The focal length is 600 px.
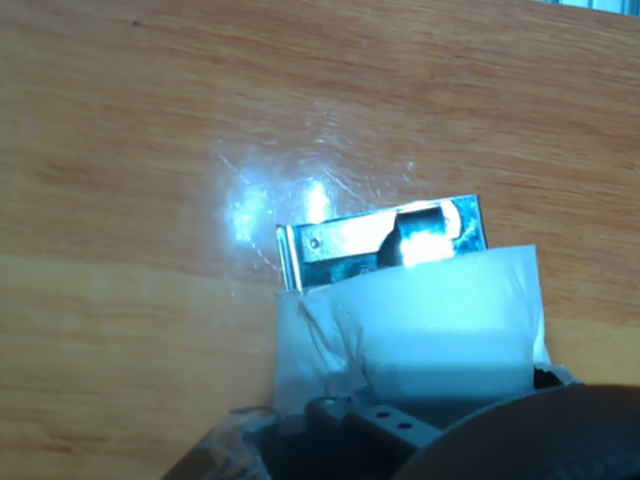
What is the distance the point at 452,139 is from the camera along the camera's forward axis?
30.9 centimetres

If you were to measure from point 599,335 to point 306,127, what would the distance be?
18.2 centimetres

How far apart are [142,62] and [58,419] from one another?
0.586 feet

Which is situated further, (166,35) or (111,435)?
(166,35)

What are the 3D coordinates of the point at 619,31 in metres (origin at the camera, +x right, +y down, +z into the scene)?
(0.159, -0.111, 0.319)

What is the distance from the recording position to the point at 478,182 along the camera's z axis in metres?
0.31

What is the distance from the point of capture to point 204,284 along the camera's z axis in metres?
0.30

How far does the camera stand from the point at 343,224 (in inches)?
11.58

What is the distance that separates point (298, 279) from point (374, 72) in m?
0.11

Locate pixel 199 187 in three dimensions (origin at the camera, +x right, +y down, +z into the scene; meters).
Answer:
(-0.060, -0.026, 0.303)

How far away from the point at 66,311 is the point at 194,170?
0.09m

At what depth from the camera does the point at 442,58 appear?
0.31 m

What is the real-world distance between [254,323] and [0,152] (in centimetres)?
14.9

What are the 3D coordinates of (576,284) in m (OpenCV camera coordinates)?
(0.130, 0.023, 0.303)

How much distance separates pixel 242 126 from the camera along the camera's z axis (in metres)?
0.31

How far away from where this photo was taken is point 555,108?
1.026ft

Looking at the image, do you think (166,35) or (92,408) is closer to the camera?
(92,408)

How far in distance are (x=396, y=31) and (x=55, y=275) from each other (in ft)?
0.69

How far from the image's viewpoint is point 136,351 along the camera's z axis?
11.57 inches

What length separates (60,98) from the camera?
306 millimetres
